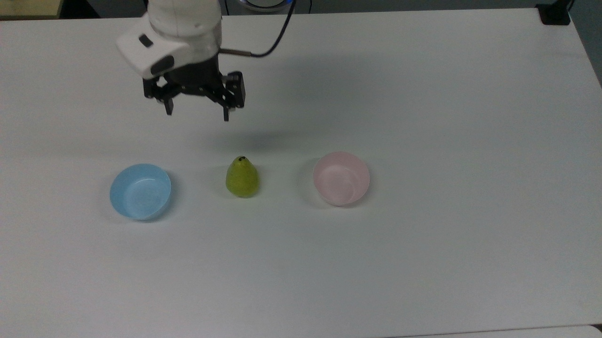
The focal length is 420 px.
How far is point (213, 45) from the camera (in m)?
0.539
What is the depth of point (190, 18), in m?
0.483
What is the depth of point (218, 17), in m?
0.520
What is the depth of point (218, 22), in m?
0.523
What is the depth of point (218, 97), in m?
0.646
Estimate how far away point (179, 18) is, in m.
0.481
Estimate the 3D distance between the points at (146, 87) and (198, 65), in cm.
12.3
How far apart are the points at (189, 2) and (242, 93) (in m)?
0.218
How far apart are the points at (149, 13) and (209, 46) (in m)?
0.077
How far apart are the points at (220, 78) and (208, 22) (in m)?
0.130
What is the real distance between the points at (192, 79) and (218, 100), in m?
0.075
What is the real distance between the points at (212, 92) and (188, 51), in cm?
12.1
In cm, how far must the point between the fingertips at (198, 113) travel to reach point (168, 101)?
5.7
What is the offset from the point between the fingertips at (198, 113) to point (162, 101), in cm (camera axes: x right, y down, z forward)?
-4.6, -1.3, -4.4
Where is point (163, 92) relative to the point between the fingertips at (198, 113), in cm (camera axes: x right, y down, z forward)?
-4.4, -2.7, -4.8
